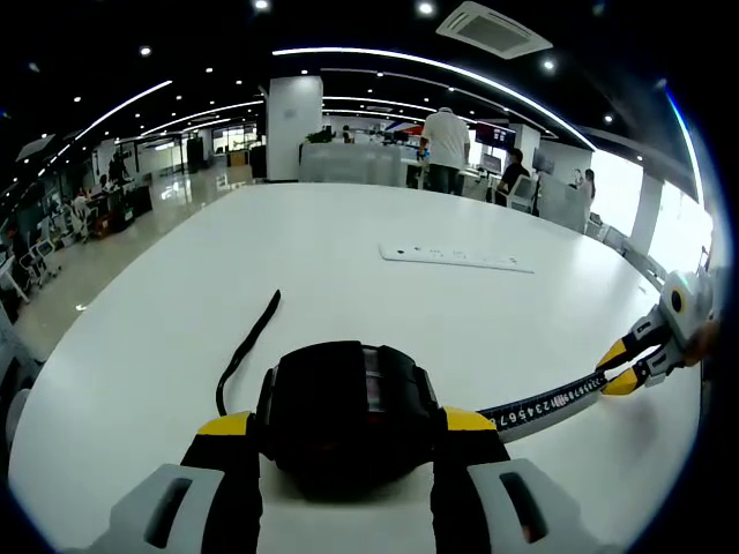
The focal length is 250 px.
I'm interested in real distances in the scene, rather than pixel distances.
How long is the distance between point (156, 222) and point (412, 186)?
393.7 cm

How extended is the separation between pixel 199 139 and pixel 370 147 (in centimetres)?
595.5

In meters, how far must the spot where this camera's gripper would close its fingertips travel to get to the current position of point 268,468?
0.077

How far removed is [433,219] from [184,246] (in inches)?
20.76

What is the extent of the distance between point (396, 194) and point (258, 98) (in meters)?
5.970

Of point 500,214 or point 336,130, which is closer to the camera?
point 500,214

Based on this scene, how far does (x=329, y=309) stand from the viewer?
24.8 cm

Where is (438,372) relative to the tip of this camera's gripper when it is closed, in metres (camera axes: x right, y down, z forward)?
(0.066, 0.009, 0.074)

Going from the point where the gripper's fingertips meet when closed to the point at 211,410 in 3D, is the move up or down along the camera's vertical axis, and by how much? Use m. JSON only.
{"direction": "down", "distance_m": 0.029}

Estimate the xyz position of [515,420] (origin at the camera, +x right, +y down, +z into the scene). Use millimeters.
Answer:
(124, 100, 140)

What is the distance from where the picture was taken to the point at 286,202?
22.95 inches

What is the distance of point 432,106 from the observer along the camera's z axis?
495.5cm

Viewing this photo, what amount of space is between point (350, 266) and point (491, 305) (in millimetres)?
190

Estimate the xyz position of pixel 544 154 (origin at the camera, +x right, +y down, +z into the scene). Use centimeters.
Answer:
(384.7, -280.6, 326.4)

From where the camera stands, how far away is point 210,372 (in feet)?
0.560

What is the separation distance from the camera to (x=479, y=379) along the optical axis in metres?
0.183

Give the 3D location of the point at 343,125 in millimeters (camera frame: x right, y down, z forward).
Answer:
(-302, -4254, 5217)

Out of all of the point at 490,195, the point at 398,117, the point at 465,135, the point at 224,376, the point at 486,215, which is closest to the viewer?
the point at 224,376

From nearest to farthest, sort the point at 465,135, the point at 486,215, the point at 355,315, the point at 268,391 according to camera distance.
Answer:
1. the point at 268,391
2. the point at 355,315
3. the point at 486,215
4. the point at 465,135

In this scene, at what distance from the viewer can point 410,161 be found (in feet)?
10.134

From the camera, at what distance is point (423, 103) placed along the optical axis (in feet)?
16.107

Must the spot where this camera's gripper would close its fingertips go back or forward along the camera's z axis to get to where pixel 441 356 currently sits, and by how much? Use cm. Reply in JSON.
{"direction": "forward", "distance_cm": 8.9}

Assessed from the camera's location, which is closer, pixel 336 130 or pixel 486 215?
pixel 486 215

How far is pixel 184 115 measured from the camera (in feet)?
12.396

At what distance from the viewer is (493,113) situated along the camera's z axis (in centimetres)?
445.5

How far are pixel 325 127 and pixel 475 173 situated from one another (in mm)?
3974

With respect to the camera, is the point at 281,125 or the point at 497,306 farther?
the point at 281,125
